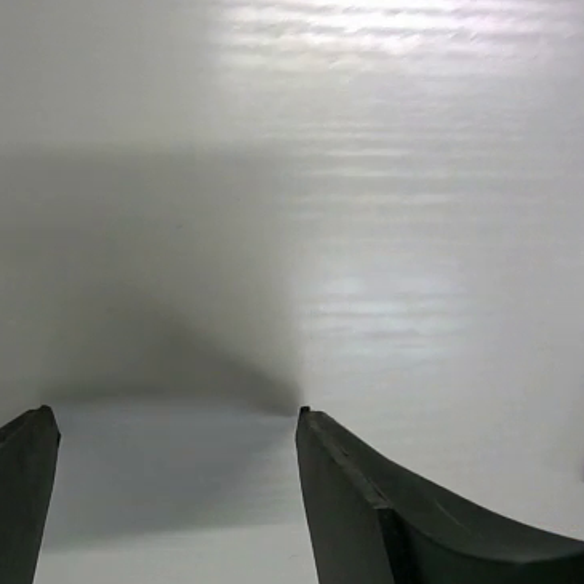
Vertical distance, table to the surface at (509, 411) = 0.0 cm.
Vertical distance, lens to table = 12.8 cm.
